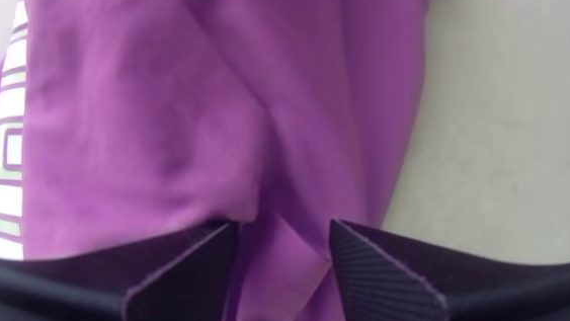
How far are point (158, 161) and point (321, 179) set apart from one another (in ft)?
0.170

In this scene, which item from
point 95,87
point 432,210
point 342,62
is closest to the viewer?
point 95,87

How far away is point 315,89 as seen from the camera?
0.113 m

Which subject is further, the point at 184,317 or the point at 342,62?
the point at 342,62

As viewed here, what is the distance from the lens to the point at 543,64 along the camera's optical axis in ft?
0.642

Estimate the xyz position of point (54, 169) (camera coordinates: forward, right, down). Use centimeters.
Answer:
(9.5, -7.5, 0.4)

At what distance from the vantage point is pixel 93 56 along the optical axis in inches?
3.54

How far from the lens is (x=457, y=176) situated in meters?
0.169

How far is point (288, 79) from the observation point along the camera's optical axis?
4.27 inches

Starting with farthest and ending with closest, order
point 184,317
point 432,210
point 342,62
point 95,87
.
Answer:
point 432,210 > point 342,62 > point 95,87 > point 184,317

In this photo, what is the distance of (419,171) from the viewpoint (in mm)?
165

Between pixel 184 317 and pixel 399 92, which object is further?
pixel 399 92

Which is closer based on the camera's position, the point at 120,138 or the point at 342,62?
the point at 120,138

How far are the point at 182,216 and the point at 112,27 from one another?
0.192ft

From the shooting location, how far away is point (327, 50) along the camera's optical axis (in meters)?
0.119

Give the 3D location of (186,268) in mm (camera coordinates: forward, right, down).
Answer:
(66, -19, 22)

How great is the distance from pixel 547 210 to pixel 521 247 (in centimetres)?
3.5

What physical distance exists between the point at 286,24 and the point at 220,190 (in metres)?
0.056

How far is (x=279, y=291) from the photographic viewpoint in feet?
0.366

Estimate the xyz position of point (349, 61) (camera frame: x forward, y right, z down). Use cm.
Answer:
(13.8, 2.7, -4.1)

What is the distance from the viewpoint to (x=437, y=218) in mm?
165

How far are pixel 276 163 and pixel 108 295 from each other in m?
0.076

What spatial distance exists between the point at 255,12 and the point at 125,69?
4.3cm
